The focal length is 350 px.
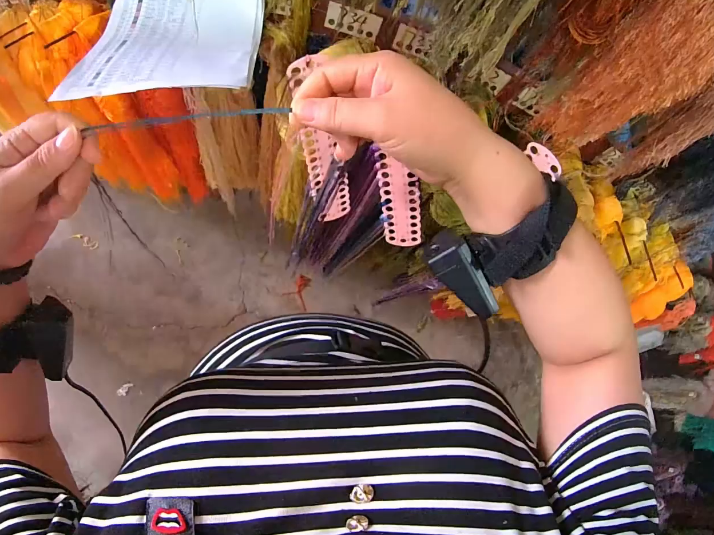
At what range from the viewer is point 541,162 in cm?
41.5

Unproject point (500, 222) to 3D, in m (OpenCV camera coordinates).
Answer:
(0.096, -0.028, 0.219)

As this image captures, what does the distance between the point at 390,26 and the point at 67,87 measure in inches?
16.17

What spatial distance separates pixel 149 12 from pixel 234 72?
224 millimetres

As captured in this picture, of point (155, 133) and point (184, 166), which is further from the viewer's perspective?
point (184, 166)

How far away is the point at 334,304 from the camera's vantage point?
1419mm

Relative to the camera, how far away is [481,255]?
235 mm

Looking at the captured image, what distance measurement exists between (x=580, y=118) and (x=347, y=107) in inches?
14.11

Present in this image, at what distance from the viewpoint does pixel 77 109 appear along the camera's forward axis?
47.1cm

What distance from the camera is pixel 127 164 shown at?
2.252 feet

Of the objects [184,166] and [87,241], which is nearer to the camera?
[184,166]

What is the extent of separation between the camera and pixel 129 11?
30.9 centimetres

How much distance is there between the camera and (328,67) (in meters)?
0.195

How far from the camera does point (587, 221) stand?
17.28 inches

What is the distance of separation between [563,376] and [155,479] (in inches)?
12.46

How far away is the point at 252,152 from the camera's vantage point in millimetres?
712

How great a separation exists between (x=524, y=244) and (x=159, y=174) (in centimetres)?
79.9

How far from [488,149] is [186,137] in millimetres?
658

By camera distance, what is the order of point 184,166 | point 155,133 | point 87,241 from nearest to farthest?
point 155,133
point 184,166
point 87,241

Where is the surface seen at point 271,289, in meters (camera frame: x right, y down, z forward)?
(-0.333, 0.089, 1.349)

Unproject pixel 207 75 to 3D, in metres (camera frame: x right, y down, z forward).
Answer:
(-0.136, -0.184, 0.277)

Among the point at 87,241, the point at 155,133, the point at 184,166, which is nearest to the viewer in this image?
the point at 155,133
